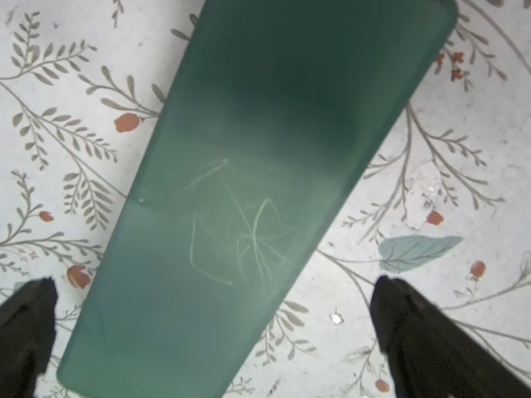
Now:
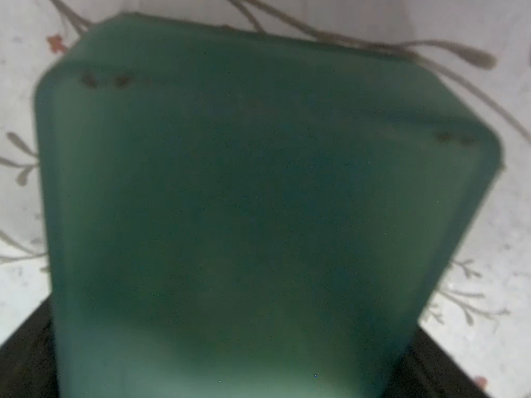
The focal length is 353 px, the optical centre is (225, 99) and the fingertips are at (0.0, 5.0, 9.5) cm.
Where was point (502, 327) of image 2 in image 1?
[498, 214]
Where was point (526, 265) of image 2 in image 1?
[517, 159]
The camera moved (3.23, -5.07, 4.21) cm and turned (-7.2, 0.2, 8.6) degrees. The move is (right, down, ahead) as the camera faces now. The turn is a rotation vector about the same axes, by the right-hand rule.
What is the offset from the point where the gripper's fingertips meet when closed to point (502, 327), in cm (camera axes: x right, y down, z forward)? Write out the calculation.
Match in image 1: (498, 214)
Lens distortion: small
Without the rotation = (498, 214) rotated by (7.2, -0.2, -8.6) degrees = (500, 126)
Disparity in y = 126 - 327 = -201 px
Pixels from centre = 126 - 99 = 27 px
Depth = (focal length × move down - pixels from centre × move ahead) / disparity = (353 × (-5.07) - 27 × 4.21) / (-201) = (-1789.71 - 113.67) / (-201) = -1903.38 / (-201) = 9.5 cm
Right of the camera ≈ 7.5 cm
Down from the camera ≈ 5.7 cm
Offset = (right, down, depth) - fingertips = (7.5, 5.7, 9.5) - (0.0, 5.0, 9.5) = (7.5, 0.7, 0.0) cm
If I closed now, would that point be between the fingertips? no
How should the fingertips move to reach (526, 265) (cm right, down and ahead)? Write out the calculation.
Match in image 1: (517, 159)
Lens distortion: small
Without the rotation = (517, 159) rotated by (7.2, -0.2, -8.6) degrees = (516, 70)
Disparity in y = 70 - 265 = -195 px
Pixels from centre = 70 - 99 = -29 px
Depth = (focal length × move down - pixels from centre × move ahead) / disparity = (353 × (-5.07) - (-29) × 4.21) / (-195) = (-1789.71 - (-122.09)) / (-195) = -1667.62 / (-195) = 8.6 cm
Right of the camera ≈ 7.4 cm
Down from the camera ≈ 3.8 cm
Offset = (right, down, depth) - fingertips = (7.4, 3.8, 8.6) - (0.0, 5.0, 9.5) = (7.4, -1.2, -0.9) cm
If I closed now, would that point be between the fingertips? no
